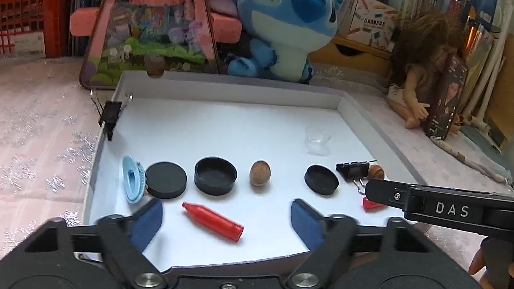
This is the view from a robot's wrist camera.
Question: If you cut the photo vertically between the blue clip and the red pointed cap seen at column 212, row 226, would the red pointed cap seen at column 212, row 226 be on the left-hand piece?
Answer: no

Question: Is the blue clip closer to the image's left edge than to its right edge?
Answer: yes

Question: For which would a laser rangefinder at the camera measure a longer light flight time: the red pointed cap seen at column 212, row 226 or the blue plush?
Answer: the blue plush

Question: If your gaze crosses the photo side to side and lands on the blue plush later than the pink toy house, which edge is it heading toward, left or right?
Answer: right

Question: After exchanging the two side halves of this picture, would the left half contain the pink toy house?
Answer: no

Question: Which would a lidar pulse from the camera bounce back from sooner: the blue plush or the blue clip?
Answer: the blue clip

